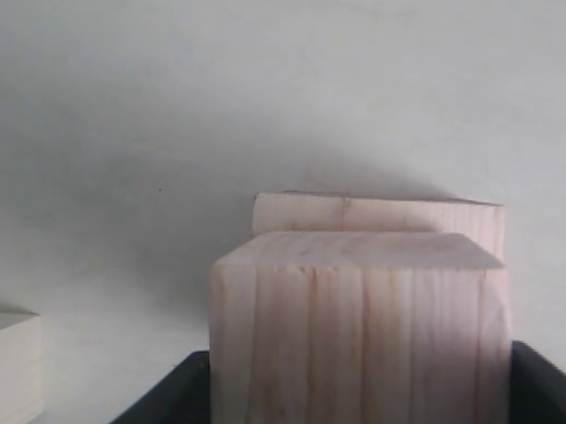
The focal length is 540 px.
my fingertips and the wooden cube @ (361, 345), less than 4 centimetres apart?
Yep.
